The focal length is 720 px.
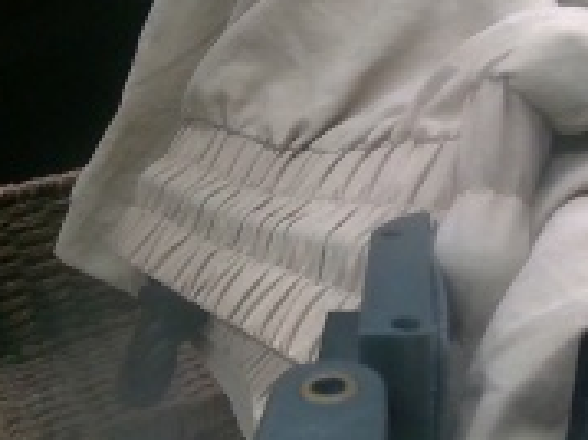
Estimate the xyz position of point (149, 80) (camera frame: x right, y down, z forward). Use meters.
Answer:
(-0.045, -0.045, 0.242)

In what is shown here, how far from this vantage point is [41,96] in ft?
3.940

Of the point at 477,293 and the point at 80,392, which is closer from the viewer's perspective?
the point at 477,293

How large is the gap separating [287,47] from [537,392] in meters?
0.151

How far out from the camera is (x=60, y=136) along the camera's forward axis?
1.239m

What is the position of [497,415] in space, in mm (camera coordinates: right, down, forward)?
(23, 22, 78)

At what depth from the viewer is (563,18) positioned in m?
0.099

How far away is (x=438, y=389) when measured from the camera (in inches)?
3.08

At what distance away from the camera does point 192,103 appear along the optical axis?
0.767 feet

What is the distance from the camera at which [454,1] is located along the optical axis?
0.181 metres

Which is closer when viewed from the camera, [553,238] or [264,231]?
[553,238]

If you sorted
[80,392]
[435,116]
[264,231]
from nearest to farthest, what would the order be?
[435,116] < [264,231] < [80,392]

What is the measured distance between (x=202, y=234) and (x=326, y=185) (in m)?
0.049

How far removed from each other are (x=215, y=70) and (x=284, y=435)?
17.3cm

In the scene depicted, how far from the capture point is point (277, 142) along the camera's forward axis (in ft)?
0.648

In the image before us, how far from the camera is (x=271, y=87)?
210 mm

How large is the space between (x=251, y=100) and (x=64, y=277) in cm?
32.7

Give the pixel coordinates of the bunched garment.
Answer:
[461,87]
